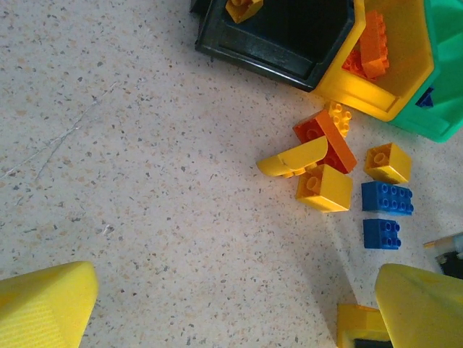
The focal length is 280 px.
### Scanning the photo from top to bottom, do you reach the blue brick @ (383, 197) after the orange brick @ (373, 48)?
yes

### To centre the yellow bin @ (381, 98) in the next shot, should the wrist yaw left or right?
right

